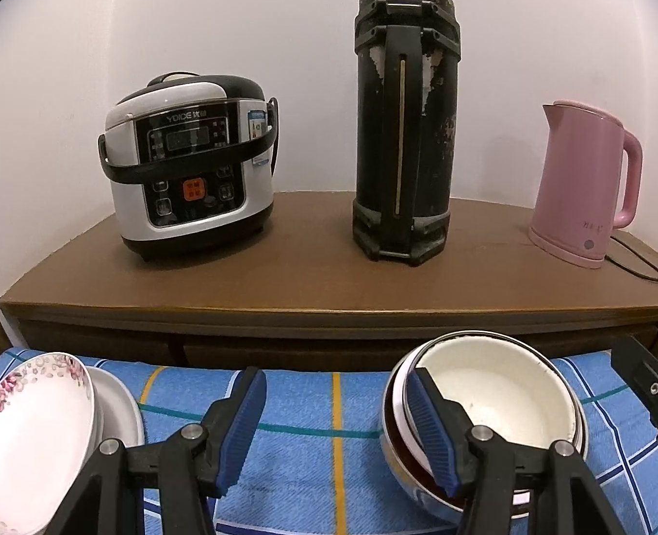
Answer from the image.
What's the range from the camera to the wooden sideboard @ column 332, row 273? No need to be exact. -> 284 millimeters.
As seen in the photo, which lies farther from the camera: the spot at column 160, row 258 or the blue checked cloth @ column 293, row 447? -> The spot at column 160, row 258.
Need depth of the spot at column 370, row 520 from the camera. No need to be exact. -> 123 millimeters.
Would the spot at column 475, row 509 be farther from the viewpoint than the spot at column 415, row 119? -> Nope.
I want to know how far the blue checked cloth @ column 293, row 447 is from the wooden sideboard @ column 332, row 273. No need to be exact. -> 164 millimeters.
